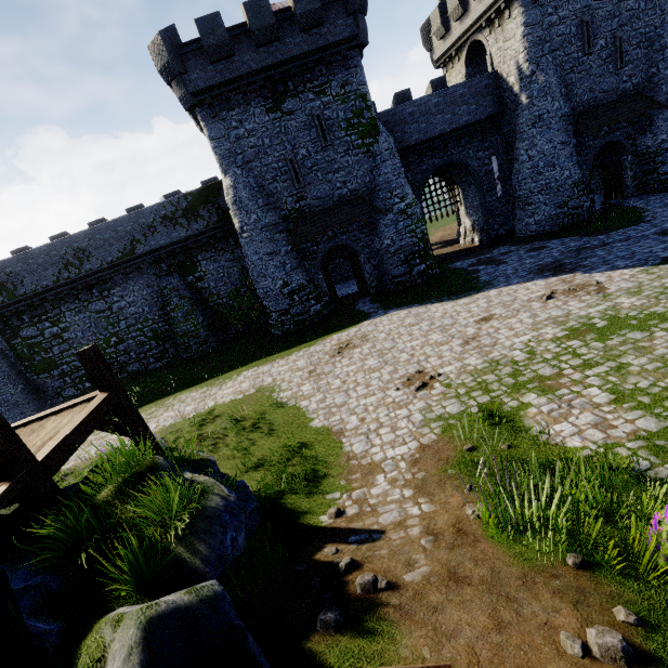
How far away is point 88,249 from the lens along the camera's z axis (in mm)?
22585

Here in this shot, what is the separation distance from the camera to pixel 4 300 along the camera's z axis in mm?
22577

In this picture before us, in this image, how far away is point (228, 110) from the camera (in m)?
19.6

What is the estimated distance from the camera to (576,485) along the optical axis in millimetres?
6153

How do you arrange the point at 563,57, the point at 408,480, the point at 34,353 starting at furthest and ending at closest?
the point at 34,353
the point at 563,57
the point at 408,480

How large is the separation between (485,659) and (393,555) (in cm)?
205

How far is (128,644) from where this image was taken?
3212 mm

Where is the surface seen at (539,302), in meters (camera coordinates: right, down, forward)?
(8.02, -1.22, 13.65)

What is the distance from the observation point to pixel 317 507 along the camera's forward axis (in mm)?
7717

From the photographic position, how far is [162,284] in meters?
23.9

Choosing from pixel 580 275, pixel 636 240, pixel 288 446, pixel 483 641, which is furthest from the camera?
pixel 636 240

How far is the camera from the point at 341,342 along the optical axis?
1688 cm

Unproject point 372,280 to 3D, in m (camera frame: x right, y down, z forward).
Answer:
(2.64, -3.59, 23.60)

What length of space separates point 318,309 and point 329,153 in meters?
9.49

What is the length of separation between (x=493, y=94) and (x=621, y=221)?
12161mm

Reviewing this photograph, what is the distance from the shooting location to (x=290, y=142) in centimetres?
2056

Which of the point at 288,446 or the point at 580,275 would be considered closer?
the point at 288,446

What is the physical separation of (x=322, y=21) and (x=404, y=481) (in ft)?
74.5

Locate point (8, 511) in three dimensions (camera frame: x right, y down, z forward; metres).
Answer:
(-6.77, 3.69, 7.06)

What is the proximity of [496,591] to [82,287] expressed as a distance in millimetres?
27801

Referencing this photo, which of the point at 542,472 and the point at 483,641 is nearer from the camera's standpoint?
the point at 483,641

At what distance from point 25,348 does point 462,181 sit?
3490 centimetres

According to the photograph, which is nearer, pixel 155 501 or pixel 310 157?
pixel 155 501
